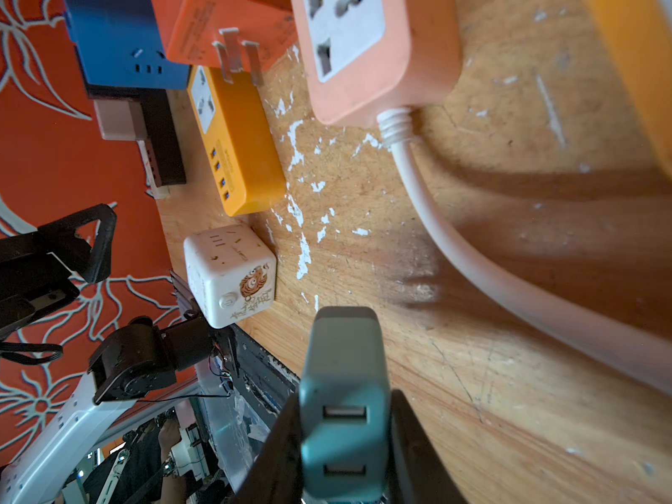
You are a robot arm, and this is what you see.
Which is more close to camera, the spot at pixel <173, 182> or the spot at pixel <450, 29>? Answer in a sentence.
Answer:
The spot at pixel <450, 29> is nearer.
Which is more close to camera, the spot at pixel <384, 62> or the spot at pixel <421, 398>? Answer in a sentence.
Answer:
The spot at pixel <384, 62> is nearer.
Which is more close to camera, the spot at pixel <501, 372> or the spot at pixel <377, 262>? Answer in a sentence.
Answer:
The spot at pixel <501, 372> is nearer.
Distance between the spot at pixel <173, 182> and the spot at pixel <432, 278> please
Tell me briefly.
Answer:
15.3 inches
